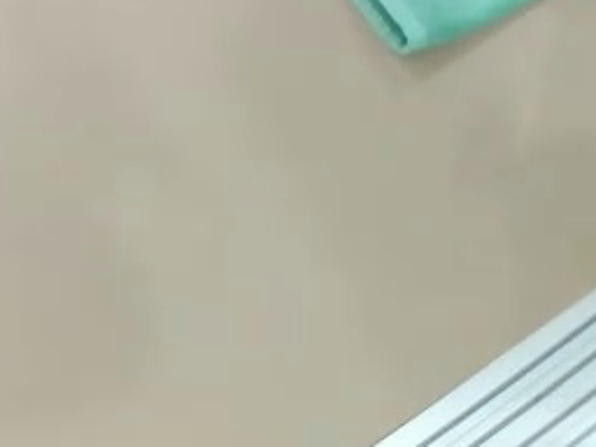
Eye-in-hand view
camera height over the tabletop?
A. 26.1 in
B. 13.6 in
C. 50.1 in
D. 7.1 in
A
